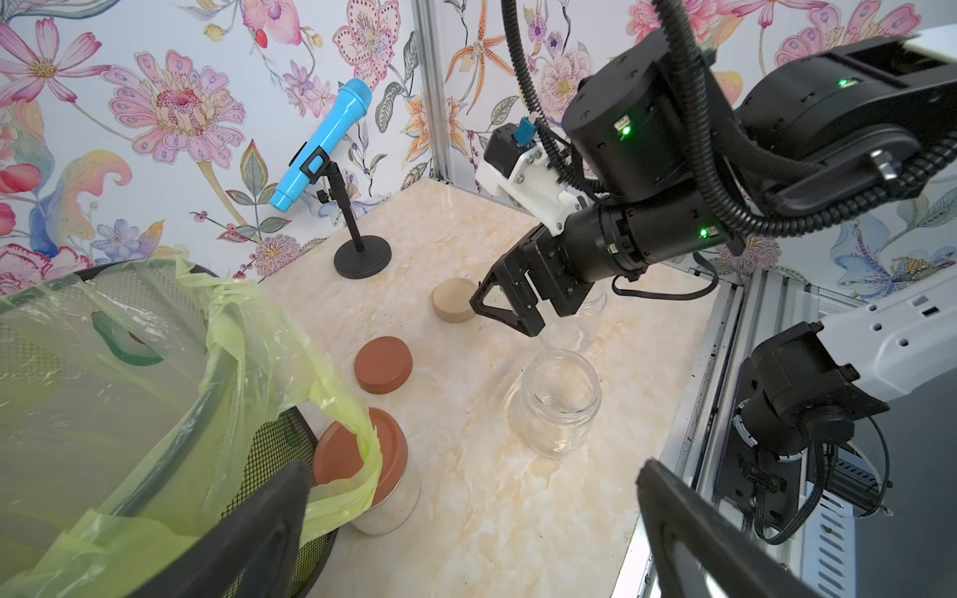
Measured from the fingertips, the reddish-brown lid seen at [384, 360] is 0.418 meters away.
Along the tool axis, the jar seen at [337, 464] sits beyond the tool tip by 0.142 meters.
The jar seen at [337, 464] lies to the gripper's left.
